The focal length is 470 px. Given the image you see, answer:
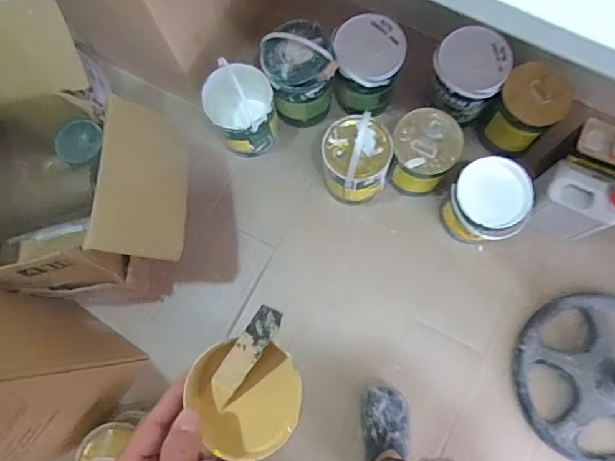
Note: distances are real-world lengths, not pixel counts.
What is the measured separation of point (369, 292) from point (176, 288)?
0.505 meters

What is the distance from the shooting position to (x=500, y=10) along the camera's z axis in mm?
542

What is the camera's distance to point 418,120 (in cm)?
112.2

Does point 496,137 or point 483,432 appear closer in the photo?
point 483,432

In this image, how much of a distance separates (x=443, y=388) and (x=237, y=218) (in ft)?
2.251

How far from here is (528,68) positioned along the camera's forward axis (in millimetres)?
1112

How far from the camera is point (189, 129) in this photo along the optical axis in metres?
1.384

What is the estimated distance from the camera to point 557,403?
109.1 centimetres

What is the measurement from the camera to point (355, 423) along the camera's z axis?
1169mm

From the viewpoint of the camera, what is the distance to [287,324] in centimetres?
121.1

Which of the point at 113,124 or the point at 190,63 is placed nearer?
the point at 113,124

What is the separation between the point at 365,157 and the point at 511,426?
733 millimetres

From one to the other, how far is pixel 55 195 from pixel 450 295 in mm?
954

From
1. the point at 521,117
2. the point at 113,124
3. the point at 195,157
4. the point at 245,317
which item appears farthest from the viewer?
the point at 195,157

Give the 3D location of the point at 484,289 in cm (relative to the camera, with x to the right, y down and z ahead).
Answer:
(44.5, 15.0, 117.7)

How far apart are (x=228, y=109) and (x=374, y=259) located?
0.566 m

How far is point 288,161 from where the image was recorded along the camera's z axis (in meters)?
1.295

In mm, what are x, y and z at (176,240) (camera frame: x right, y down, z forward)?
(-275, 21, 1004)

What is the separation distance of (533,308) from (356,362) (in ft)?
1.519

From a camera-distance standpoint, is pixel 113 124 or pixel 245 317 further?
pixel 245 317

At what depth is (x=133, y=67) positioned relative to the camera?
1.324 m

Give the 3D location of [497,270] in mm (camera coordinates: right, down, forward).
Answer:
(485, 101, 1194)

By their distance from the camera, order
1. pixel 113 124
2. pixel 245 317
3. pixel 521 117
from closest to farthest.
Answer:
pixel 113 124 → pixel 521 117 → pixel 245 317
